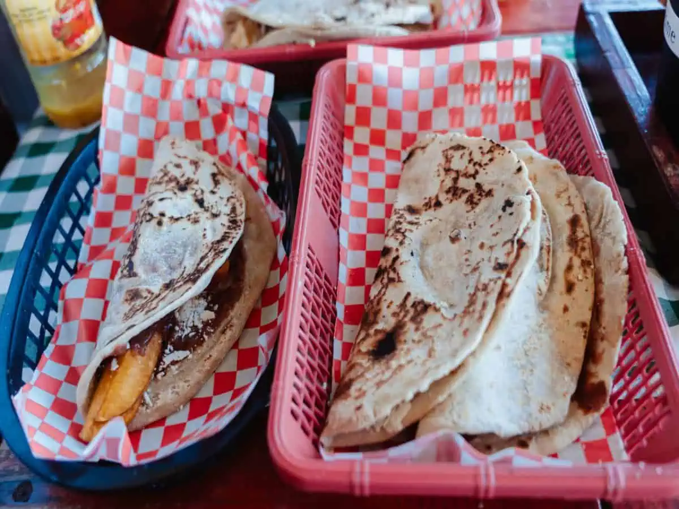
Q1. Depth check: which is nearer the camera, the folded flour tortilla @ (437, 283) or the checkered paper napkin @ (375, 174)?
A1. folded flour tortilla

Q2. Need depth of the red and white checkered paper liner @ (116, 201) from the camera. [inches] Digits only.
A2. 19.7

